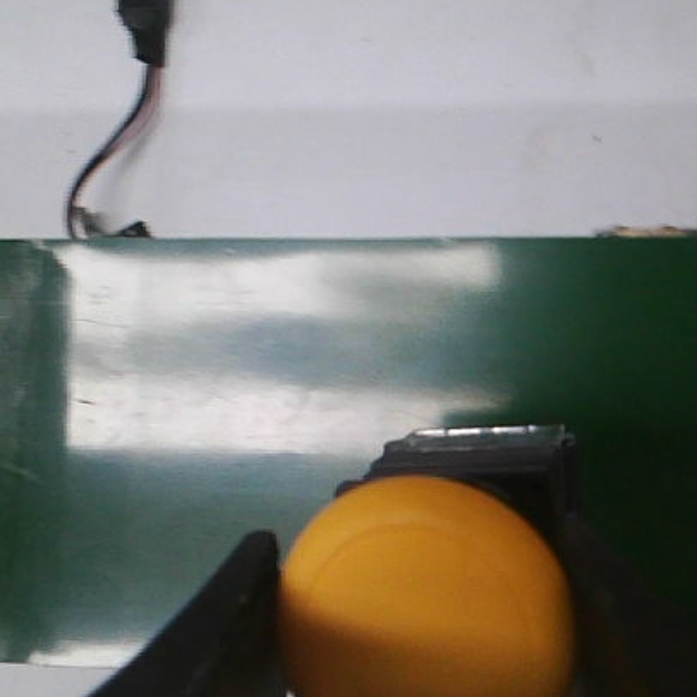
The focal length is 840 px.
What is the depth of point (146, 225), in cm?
37.3
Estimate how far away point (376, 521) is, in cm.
9.6
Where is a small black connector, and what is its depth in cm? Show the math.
Location: (150, 43)
Opposite edges: (122, 18), (170, 18)
Span in the image = 170 - 122 = 48 px
True span ≈ 2.0 cm
Distance = focal length · true span / span in the image = 840 · 2.0 / 48 = 35.0 cm
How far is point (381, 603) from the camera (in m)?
0.093
